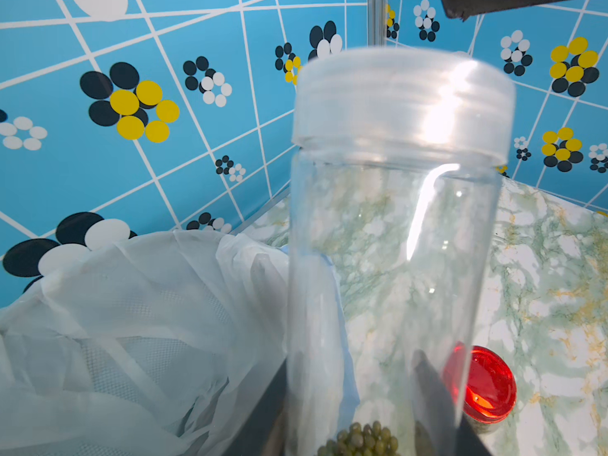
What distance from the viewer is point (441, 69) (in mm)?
44

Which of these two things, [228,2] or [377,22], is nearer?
[228,2]

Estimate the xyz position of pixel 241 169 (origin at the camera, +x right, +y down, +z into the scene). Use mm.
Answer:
(-126, -121, 622)

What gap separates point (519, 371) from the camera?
37.1 centimetres

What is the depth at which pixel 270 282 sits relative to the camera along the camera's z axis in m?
0.238

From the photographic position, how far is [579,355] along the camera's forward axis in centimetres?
36.4

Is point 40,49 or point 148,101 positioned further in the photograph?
point 148,101

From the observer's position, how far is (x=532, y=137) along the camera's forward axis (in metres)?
0.555

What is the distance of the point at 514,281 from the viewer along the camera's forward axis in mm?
448

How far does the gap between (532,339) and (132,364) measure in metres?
0.533

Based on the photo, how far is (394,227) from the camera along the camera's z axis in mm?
52

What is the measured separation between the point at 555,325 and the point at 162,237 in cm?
55.8

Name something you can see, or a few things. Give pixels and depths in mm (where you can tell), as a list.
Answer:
- beans (359,446)
- tall jar (392,232): 52 mm

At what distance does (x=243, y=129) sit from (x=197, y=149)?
0.098m

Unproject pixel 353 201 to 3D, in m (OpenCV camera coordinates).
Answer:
(0.010, -0.005, 0.054)

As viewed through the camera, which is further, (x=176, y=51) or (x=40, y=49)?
(x=176, y=51)

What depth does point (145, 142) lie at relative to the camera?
476mm

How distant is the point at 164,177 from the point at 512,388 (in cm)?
56.6
